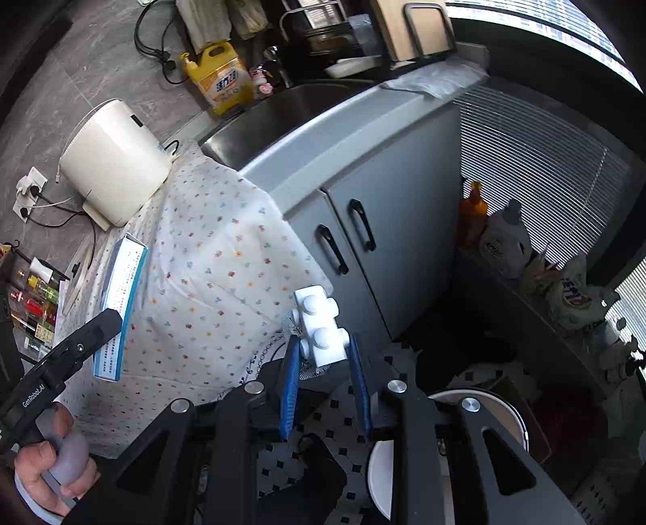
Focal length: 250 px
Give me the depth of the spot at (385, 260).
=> 504 mm
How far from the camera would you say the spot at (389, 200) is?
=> 391 mm
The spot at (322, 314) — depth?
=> 115 mm
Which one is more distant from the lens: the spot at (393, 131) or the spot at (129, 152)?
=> the spot at (129, 152)
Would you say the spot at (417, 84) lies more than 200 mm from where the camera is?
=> yes
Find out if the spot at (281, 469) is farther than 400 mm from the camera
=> yes
